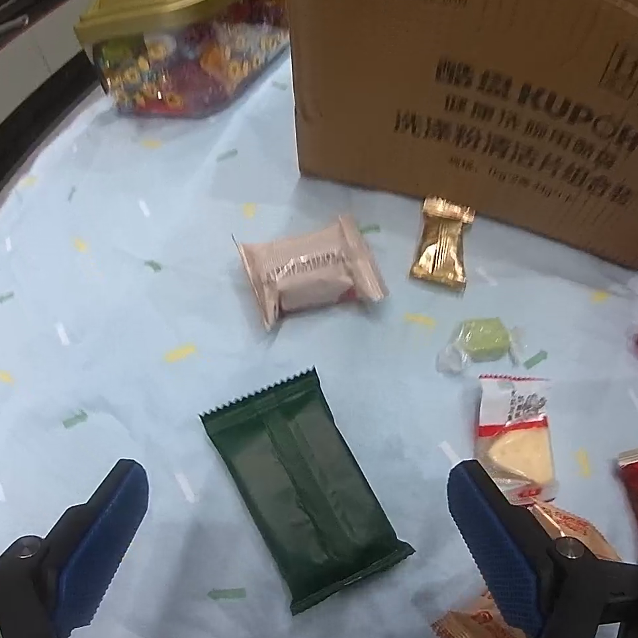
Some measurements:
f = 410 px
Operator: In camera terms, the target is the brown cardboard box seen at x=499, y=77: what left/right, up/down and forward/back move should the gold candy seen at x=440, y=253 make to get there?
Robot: 0.012 m right, 0.066 m up, 0.069 m back.
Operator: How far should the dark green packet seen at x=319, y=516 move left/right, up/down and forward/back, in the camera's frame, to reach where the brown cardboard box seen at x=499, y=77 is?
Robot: 0.078 m right, 0.182 m up, 0.023 m back.
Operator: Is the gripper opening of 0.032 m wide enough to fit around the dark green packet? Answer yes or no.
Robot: No.
